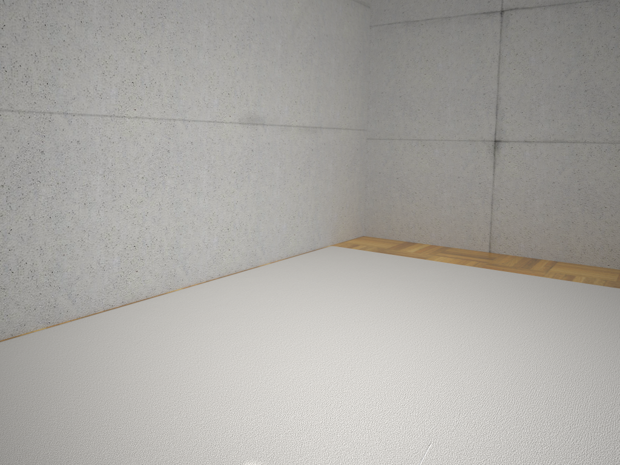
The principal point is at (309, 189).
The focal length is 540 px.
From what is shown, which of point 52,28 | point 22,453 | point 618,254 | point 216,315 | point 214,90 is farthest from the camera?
point 618,254

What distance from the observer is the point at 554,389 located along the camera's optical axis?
2.34 meters

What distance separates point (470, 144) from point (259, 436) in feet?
13.2

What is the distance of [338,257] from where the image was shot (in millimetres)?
4919

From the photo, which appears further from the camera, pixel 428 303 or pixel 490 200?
pixel 490 200

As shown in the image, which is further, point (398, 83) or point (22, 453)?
point (398, 83)

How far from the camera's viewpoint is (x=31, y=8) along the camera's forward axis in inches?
110

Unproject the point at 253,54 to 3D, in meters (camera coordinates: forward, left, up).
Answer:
(4.27, 0.45, 1.08)

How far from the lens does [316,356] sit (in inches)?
104

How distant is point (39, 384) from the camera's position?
2293mm

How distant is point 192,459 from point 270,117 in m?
3.11

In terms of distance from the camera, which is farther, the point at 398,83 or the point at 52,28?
the point at 398,83

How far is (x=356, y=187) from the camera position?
5.83m

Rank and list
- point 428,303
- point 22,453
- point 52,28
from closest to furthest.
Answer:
point 22,453 < point 52,28 < point 428,303

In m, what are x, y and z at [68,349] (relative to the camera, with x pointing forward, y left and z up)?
(2.68, 1.21, -0.80)

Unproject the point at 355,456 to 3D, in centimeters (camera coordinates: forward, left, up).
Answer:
(182, -15, -91)

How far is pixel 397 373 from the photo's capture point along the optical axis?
8.10 ft

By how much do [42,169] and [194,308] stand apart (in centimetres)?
121

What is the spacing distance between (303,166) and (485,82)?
1.96m

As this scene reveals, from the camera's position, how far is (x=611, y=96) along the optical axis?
459 centimetres

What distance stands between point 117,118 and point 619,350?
10.2ft

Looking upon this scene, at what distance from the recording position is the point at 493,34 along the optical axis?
510 cm

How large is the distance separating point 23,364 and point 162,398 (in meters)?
0.79
